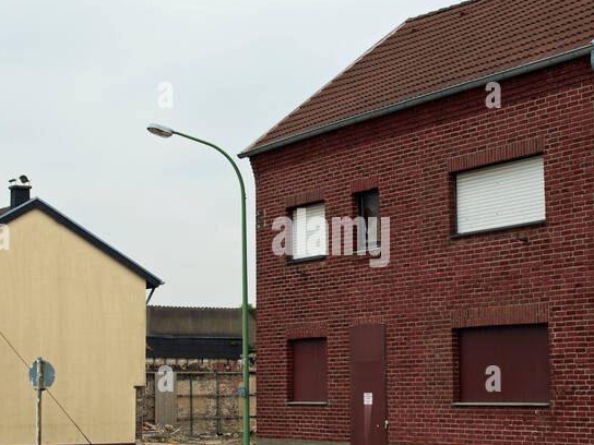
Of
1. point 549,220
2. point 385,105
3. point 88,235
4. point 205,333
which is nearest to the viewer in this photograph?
point 549,220

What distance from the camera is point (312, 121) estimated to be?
24.3 m

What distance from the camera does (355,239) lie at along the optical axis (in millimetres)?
22558

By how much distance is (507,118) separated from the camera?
19.4 m

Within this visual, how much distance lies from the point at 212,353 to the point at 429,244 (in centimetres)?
3537

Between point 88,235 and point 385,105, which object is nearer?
point 385,105

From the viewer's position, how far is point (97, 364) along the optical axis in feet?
136

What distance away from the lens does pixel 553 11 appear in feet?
66.9

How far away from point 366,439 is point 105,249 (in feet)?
72.3

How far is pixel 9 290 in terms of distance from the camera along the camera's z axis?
40116mm

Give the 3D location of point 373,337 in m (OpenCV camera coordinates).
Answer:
(1.36, 2.04, 21.75)

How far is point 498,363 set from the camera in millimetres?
19358

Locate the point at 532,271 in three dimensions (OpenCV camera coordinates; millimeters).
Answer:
(3590, 741, 18708)

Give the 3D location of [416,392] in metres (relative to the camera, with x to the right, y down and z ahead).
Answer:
(2.03, 2.89, 20.79)

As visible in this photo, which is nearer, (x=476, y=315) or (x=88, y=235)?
(x=476, y=315)

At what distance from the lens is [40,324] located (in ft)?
133

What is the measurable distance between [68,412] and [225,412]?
657 centimetres

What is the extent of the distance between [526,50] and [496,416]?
579 centimetres

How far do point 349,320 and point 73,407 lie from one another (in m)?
20.4

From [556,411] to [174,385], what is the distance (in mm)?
27639

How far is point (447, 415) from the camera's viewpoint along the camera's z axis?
65.8ft

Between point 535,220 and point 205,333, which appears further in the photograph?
point 205,333

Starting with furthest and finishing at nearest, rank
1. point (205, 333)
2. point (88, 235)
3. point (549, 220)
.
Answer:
point (205, 333) > point (88, 235) > point (549, 220)
